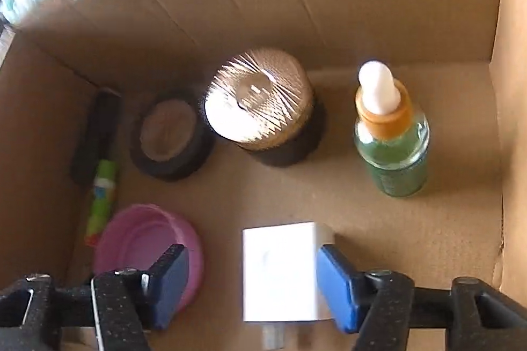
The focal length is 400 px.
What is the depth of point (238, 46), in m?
0.25
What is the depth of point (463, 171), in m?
0.20
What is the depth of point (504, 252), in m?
0.17
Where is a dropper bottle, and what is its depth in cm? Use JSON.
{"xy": [393, 133], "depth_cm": 15.1}
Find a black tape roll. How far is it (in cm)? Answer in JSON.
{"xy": [171, 140], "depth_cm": 27.8}
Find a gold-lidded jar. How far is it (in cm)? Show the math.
Position in the image: (261, 104)
Edge pixels: (242, 147), (297, 60)
Size in the image = √((297 − 242)² + (147 − 60)²) = 103 px
True size ≈ 5.6 cm
Depth = focal length × true size / size in the image = 400 × 5.6 / 103 = 21.7 cm
